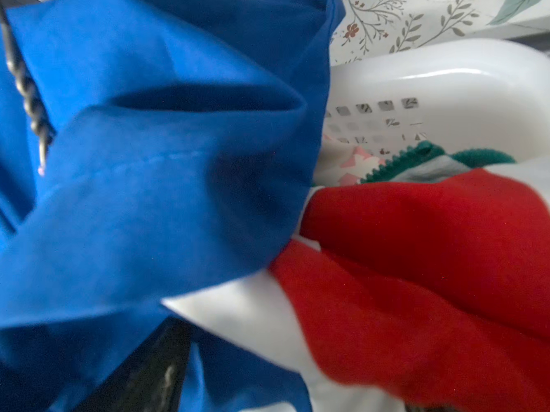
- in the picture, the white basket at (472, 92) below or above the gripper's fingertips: above
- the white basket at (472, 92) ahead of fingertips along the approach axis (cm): 4.9
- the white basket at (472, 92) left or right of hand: right
